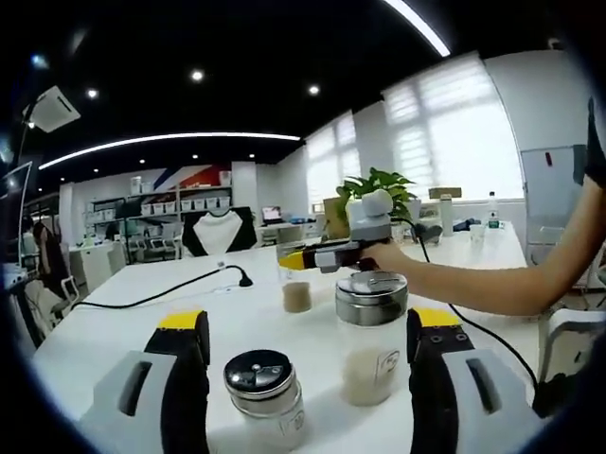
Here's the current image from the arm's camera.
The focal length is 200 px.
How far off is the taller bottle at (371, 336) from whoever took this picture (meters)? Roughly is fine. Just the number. 0.11
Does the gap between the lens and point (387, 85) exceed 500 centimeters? Nope.
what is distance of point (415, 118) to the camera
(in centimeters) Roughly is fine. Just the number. 207
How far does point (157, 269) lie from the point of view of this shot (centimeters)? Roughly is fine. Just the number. 66
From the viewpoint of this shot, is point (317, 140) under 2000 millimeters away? Nope.
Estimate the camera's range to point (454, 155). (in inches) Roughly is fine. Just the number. 69
